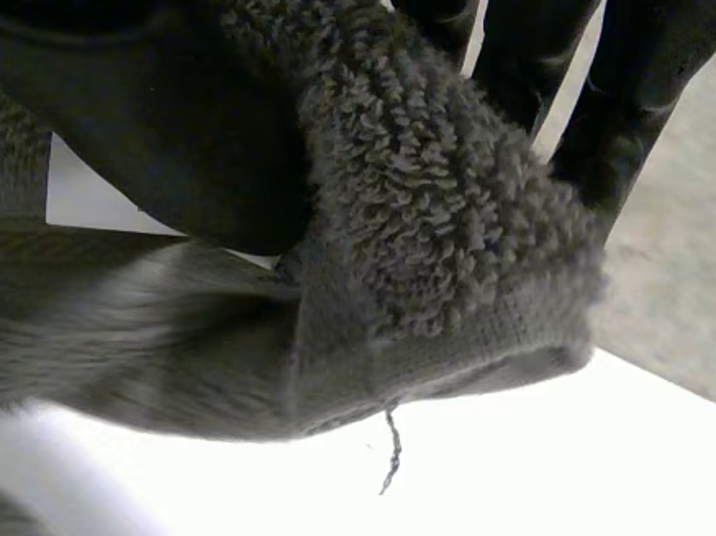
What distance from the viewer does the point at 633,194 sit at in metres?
0.653

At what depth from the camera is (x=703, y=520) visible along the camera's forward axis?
0.479 metres

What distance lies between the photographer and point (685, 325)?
25.93 inches

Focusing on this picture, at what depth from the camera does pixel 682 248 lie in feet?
2.118

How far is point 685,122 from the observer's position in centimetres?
62.3

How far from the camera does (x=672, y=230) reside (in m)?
0.646

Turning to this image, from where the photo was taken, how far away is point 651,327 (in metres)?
0.671

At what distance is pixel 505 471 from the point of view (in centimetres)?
45.2

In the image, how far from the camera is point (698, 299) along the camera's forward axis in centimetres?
64.9
